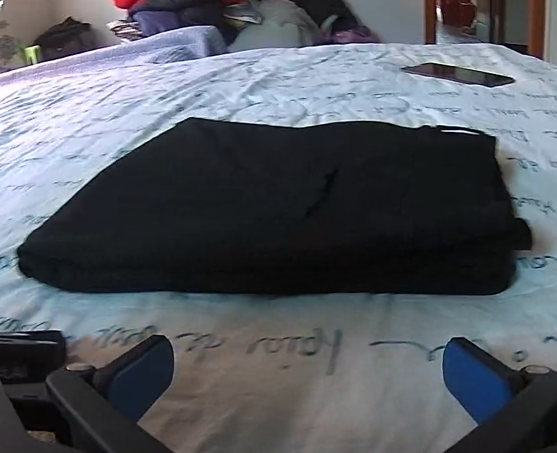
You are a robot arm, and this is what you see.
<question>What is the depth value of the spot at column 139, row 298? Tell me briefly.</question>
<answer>Looks like 23.3 cm.</answer>
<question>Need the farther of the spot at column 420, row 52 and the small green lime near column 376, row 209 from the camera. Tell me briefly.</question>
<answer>I can't answer that: there isn't a small green lime in the photo.</answer>
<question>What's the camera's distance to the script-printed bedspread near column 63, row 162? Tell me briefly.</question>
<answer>It's about 47.5 cm away.</answer>
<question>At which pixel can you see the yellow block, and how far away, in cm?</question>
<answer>I can't see the yellow block here.</answer>
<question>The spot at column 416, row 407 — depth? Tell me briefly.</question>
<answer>Depth: 15.5 cm.</answer>
